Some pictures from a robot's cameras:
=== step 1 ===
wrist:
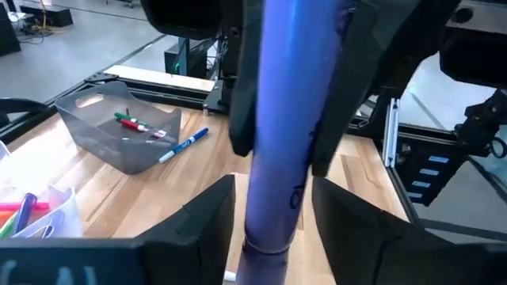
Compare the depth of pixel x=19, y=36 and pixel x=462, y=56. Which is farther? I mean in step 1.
Pixel x=19, y=36.
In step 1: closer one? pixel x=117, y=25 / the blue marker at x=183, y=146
The blue marker at x=183, y=146.
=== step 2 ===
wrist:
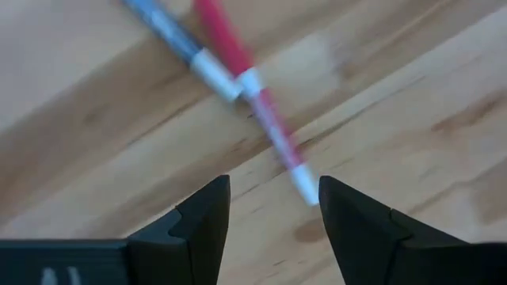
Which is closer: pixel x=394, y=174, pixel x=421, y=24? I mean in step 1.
Pixel x=421, y=24.
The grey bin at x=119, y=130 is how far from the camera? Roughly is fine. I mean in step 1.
0.53 m.
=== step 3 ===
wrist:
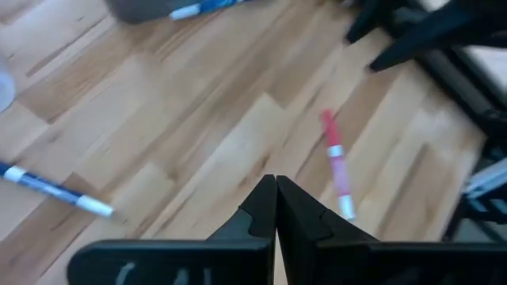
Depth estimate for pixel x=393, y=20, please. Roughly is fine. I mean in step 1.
0.08 m.
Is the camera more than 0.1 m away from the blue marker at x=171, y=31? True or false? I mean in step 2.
True.
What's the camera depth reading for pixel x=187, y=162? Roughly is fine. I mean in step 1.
0.49 m.
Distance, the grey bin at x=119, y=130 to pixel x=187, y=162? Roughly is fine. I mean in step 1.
0.17 m.
